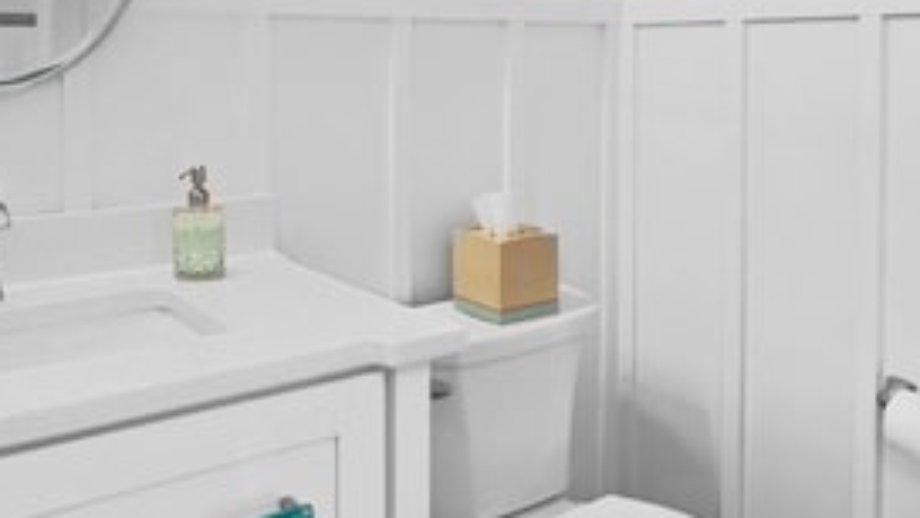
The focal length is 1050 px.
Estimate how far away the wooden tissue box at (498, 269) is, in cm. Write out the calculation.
Edges: (450, 274), (559, 274)
Physical span ~ 19.1 cm
Span in the image = 559 - 450 = 109 px
Distance from the camera = focal length * physical span / span in the image = 1050 * 19.1 / 109 = 184.0 cm
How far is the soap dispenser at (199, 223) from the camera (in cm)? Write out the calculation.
Edges: (196, 165), (201, 281)
Physical span ~ 17.4 cm
Span in the image = sqrt((201 - 196)**2 + (281 - 165)**2) = 116 px
Distance from the camera = focal length * physical span / span in the image = 1050 * 17.4 / 116 = 157.5 cm
